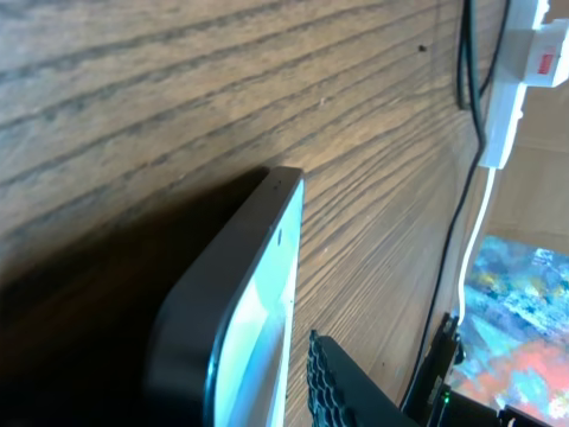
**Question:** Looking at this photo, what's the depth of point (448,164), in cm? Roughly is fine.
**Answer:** ~31 cm

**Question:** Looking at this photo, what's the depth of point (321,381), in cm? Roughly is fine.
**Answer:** ~9 cm

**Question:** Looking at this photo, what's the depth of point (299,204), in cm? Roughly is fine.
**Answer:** ~10 cm

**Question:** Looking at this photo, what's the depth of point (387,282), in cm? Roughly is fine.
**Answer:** ~24 cm

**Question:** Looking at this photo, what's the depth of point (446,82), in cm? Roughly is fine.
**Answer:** ~24 cm

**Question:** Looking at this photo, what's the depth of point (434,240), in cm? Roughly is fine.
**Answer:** ~34 cm

